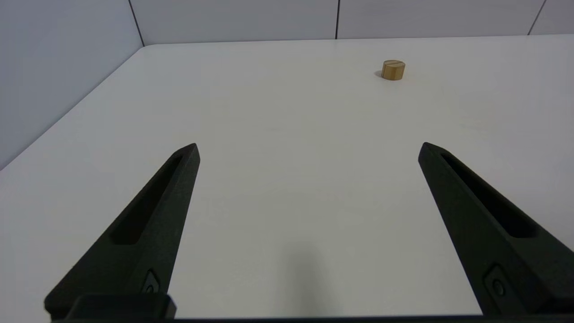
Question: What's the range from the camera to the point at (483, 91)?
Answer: 41.5 centimeters, roughly.

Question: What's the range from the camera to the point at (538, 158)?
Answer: 29.6 centimeters, roughly.

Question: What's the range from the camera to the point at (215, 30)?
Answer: 58.6 centimeters, roughly.

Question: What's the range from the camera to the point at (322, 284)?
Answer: 19.9 centimeters, roughly.

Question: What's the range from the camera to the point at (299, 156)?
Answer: 30.6 centimeters, roughly.

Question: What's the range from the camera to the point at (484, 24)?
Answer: 59.5 centimeters, roughly.

